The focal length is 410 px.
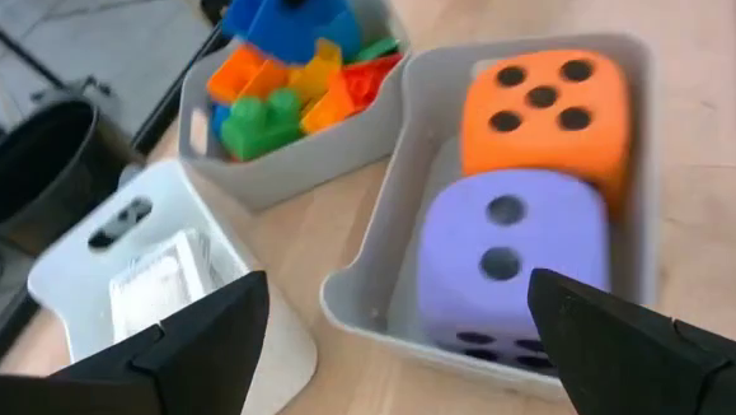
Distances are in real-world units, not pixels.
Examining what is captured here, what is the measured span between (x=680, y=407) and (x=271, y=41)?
0.851 feet

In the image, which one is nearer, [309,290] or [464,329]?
[464,329]

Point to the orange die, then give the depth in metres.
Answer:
(543, 106), 0.217 metres

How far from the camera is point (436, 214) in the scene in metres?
0.206

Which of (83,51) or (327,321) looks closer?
(327,321)

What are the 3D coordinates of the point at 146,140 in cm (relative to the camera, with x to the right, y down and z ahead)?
(-25.9, -7.8, 47.4)

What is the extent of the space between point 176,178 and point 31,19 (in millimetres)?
4809

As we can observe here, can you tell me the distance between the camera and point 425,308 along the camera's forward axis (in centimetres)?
19.0

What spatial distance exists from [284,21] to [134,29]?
3.633 meters

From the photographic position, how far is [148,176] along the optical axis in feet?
1.033

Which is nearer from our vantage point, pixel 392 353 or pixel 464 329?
pixel 464 329

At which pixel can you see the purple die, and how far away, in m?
[515, 265], 0.176 m

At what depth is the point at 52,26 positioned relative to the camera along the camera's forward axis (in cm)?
379.3

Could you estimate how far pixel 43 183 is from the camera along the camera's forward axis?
38.0 centimetres

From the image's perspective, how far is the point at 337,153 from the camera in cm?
32.0

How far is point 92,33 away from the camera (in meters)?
3.400

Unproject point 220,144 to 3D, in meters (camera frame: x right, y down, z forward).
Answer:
(-0.135, -0.058, 0.375)

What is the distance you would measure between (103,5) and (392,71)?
446.3 cm

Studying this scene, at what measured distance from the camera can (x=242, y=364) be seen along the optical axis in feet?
0.287
